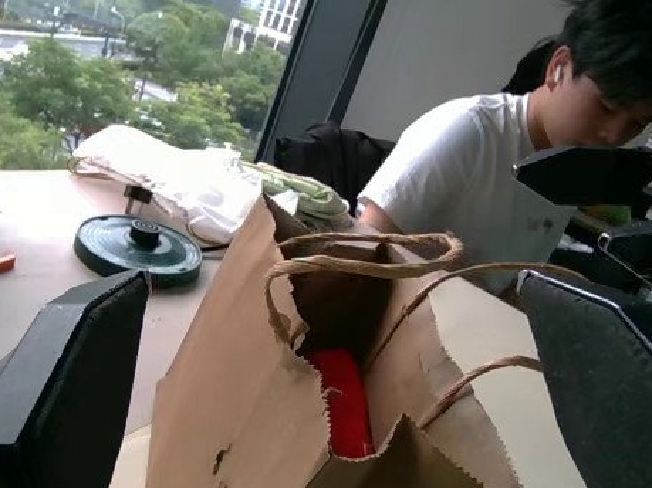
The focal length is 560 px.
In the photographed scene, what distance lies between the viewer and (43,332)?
71mm

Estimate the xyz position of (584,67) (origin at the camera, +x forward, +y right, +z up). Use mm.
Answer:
(870, 389, 267)

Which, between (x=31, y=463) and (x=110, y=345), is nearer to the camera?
(x=31, y=463)

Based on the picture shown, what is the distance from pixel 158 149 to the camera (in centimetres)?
64.9

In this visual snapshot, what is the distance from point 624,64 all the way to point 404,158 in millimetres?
348

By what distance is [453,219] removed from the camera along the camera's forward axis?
99.2 centimetres

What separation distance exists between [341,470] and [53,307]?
0.078 meters

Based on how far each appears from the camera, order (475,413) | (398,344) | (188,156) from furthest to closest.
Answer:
1. (188,156)
2. (398,344)
3. (475,413)

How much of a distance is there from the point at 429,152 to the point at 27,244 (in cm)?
67.7

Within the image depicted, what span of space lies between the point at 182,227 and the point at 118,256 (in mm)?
124

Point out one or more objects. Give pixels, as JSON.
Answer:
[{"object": "red chilli", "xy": [341, 399]}]

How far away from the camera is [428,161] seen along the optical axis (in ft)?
3.128

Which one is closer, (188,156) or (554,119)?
(188,156)

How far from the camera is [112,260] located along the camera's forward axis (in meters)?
0.451

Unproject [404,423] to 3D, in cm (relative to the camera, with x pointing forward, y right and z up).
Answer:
(13.2, 1.8, -4.3)

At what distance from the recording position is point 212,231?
1.905ft

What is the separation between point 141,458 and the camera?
0.285 meters

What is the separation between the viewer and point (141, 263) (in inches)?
18.19
